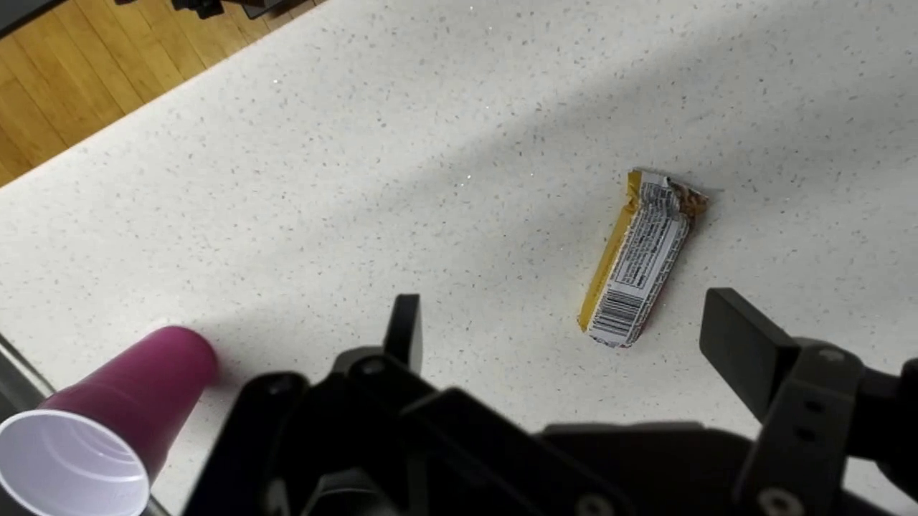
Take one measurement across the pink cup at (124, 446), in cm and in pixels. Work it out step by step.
Actual span ≈ 7.8 cm
Opposite edges: (84, 379), (149, 488)
Span in the image = √((149 − 84)² + (488 − 379)²) = 127 px
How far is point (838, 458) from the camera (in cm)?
7.6
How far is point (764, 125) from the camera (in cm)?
32.9
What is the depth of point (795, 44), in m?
0.311
